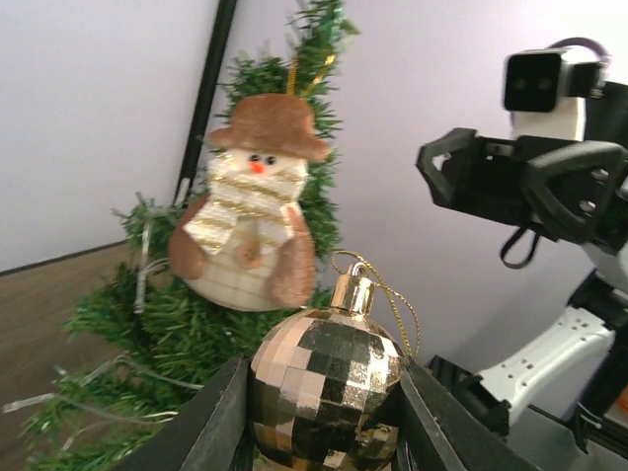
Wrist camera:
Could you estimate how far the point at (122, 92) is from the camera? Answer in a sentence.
The estimated depth of the point at (122, 92) from the camera is 0.741 m.
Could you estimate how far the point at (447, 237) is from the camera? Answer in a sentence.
The estimated depth of the point at (447, 237) from the camera is 0.797 m.
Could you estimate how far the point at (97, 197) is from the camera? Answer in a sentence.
The estimated depth of the point at (97, 197) from the camera is 0.793 m.
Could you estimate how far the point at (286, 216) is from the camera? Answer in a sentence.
The estimated depth of the point at (286, 216) from the camera is 0.203 m.
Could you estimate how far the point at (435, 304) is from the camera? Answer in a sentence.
The estimated depth of the point at (435, 304) from the camera is 0.836 m.
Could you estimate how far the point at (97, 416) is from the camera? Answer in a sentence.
The estimated depth of the point at (97, 416) from the camera is 0.263 m.
